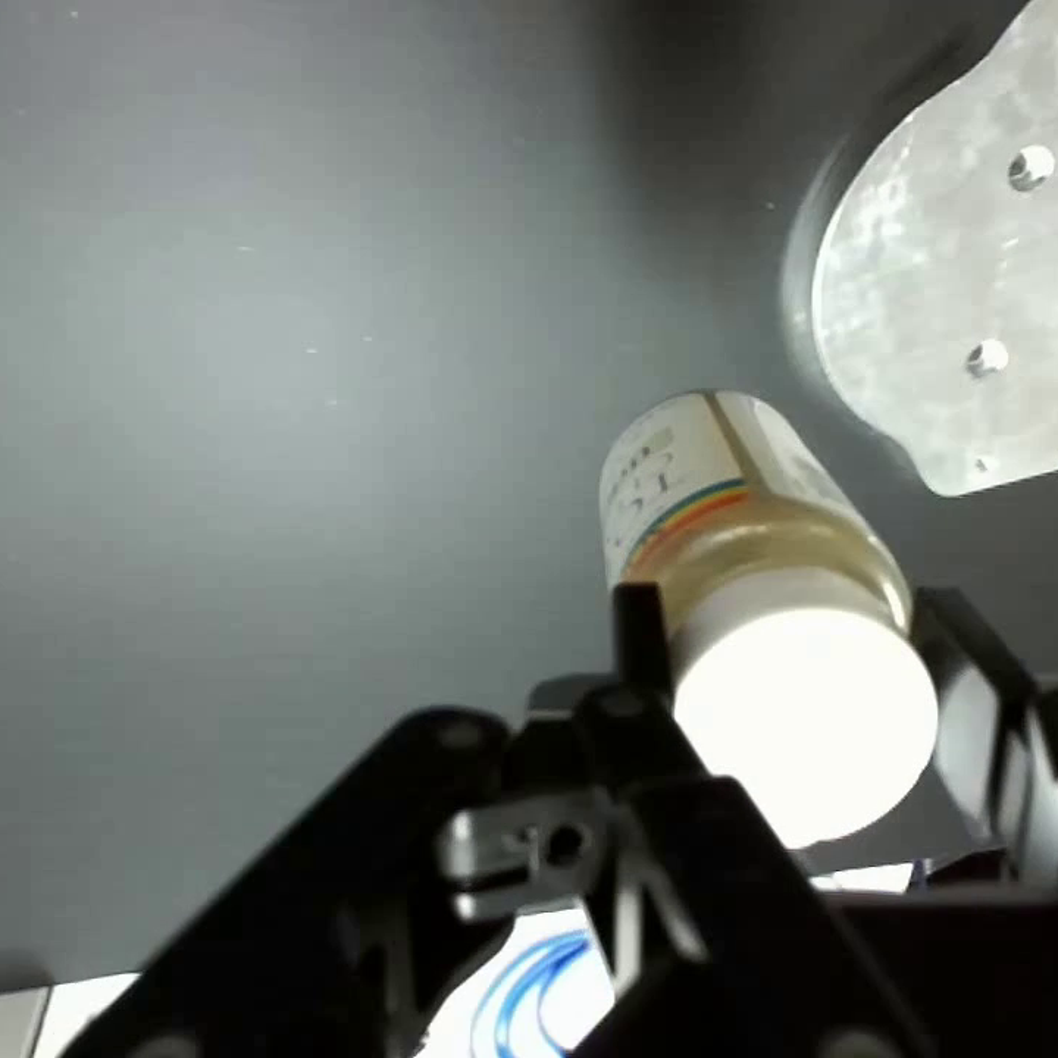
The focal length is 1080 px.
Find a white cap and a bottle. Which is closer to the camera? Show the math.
White cap: pixel (801, 673), depth ≈ 15.6 cm
Bottle: pixel (735, 526), depth ≈ 17.7 cm
Depths: 15.6 < 17.7
Closer to the camera: white cap
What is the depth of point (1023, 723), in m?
0.13
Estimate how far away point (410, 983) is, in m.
0.10
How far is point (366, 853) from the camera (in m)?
0.10
